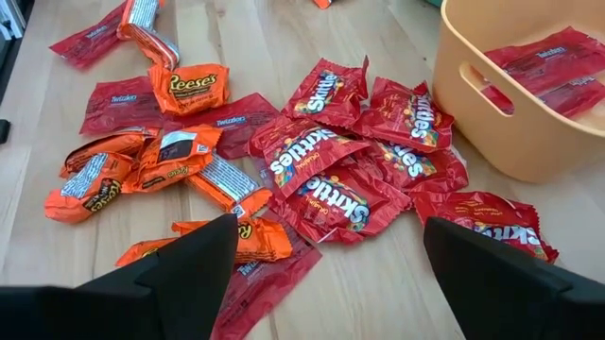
To give the red packet near (505, 218) more sideways clearance from the candy near (404, 119), which way should the red packet near (505, 218) be slid in the image, left or right?
Answer: right
If detections are sorted by top-left-origin y in ascending order, which comes first, the red packet near (505, 218) or the candy near (404, 119)?
Answer: the candy
From the camera's view, which way should the candy near (404, 119) be slid if it is meant to get closer to the red packet near (505, 218) sideways: right or left?
Answer: right
After turning the picture upside down, would the candy near (404, 119) end up nearer the top edge than the red packet near (505, 218)?
Answer: no
